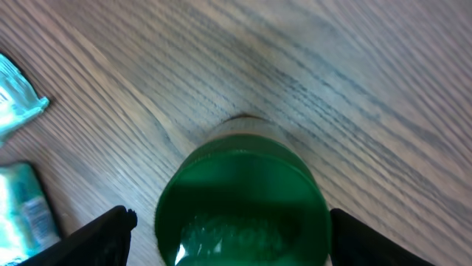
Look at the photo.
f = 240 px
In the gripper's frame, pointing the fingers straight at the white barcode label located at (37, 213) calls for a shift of 14.5 centimeters left and 5.6 centimeters down.
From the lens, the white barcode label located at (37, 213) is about 17.5 centimeters away.
